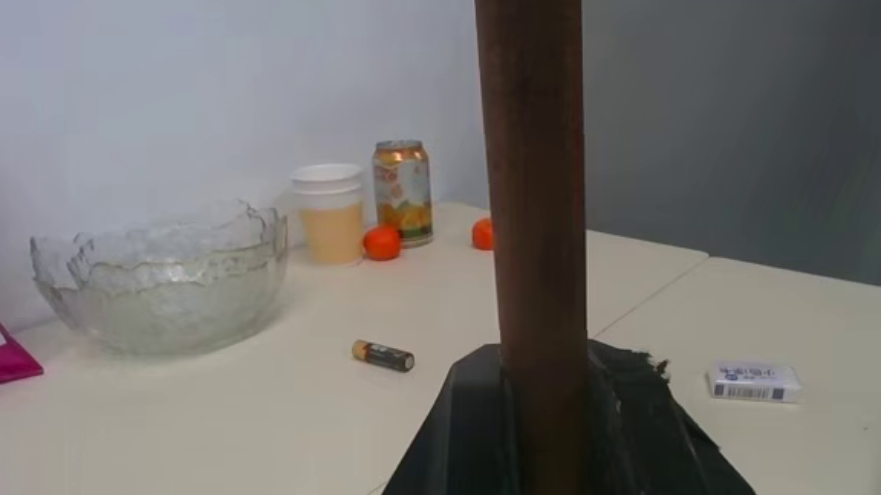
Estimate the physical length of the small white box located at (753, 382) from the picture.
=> I make the small white box located at (753, 382) about 5.4 cm.
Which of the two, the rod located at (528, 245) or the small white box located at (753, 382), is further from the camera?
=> The farther one is the small white box.
